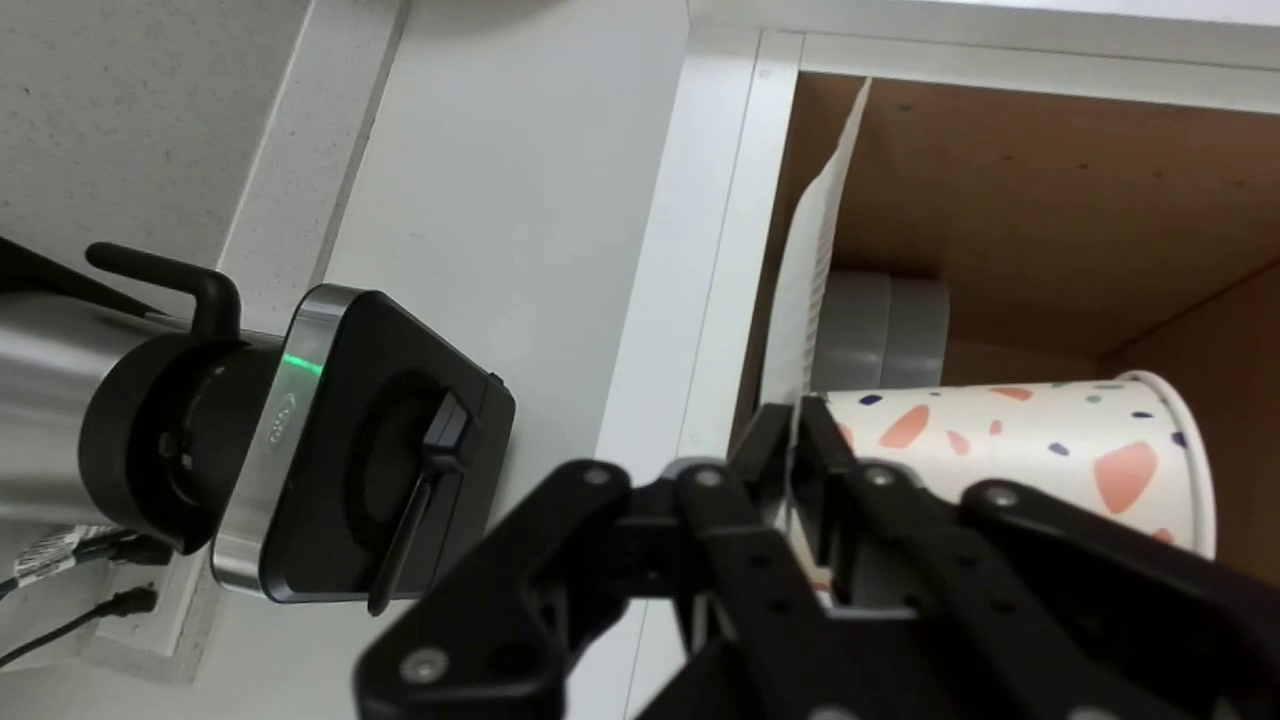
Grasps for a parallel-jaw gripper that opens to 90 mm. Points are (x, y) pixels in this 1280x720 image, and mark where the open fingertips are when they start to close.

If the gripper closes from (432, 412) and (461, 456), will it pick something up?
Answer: Yes

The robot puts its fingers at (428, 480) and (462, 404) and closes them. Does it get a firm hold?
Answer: Yes

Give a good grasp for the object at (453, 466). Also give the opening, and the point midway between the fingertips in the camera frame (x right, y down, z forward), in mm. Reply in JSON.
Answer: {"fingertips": [[424, 495], [469, 401]], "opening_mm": 75, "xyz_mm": [-134, 57, 496]}

